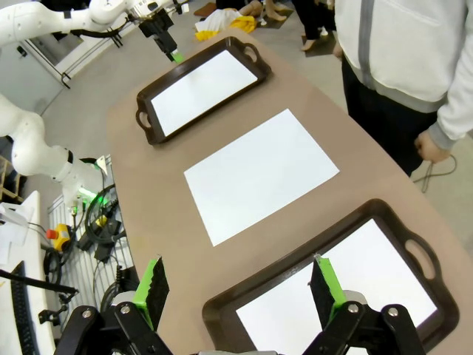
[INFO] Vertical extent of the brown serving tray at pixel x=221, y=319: 1.0in
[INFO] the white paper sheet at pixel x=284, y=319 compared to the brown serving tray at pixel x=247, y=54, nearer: the white paper sheet
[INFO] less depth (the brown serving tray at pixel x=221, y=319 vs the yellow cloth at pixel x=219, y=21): the brown serving tray
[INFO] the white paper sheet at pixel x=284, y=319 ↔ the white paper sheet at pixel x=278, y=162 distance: 12.5in
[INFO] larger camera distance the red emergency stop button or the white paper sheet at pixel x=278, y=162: the red emergency stop button
